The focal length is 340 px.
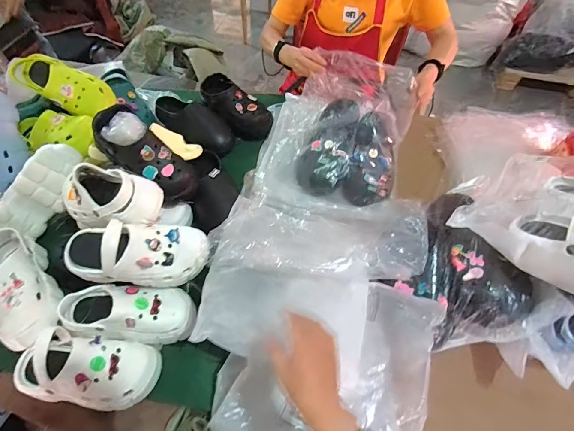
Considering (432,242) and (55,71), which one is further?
(55,71)

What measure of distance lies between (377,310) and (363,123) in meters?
0.413

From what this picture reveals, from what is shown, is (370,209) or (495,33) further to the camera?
(495,33)

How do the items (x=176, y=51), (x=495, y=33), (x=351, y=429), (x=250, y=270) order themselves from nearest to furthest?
(x=351, y=429) → (x=250, y=270) → (x=176, y=51) → (x=495, y=33)

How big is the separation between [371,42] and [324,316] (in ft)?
2.458

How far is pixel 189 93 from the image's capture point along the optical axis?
40.50 inches

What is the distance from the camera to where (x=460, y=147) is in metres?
0.908

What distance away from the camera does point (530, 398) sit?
620 millimetres

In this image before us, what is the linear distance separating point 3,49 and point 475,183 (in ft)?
4.349

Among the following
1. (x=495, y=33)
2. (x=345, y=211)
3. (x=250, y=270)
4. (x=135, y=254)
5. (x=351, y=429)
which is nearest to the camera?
(x=351, y=429)

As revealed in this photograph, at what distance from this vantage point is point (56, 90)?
2.456 ft

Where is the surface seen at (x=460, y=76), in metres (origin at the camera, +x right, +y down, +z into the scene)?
(0.962, -0.781, 2.040)

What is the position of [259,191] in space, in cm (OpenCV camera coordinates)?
(-6.2, -5.1, 72.9)

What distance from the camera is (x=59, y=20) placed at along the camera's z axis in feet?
4.812

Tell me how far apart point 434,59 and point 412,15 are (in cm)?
14.4

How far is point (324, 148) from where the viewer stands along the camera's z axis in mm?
811

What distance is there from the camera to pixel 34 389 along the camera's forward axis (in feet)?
1.683

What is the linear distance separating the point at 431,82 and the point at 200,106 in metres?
0.575

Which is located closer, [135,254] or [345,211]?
[135,254]

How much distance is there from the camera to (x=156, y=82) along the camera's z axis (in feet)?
3.553

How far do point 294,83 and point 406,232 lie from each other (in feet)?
2.187

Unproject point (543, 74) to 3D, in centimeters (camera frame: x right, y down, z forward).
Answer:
(124.0, -68.6, 181.4)

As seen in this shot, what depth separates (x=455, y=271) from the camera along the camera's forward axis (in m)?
0.641
